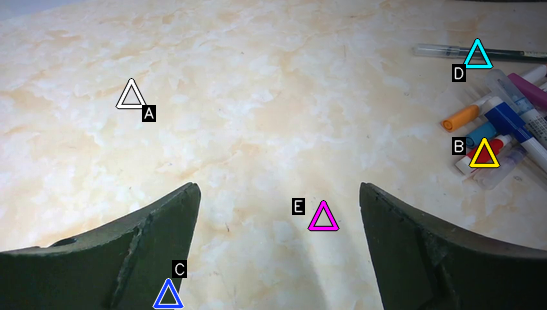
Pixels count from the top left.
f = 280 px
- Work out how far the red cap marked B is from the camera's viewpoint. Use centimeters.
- Around 21.1 centimeters
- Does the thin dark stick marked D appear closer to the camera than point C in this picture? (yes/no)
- No
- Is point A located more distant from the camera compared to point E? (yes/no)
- Yes
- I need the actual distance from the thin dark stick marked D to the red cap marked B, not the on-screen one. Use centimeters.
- Around 12.2 centimeters
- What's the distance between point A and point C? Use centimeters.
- Around 23.0 centimeters
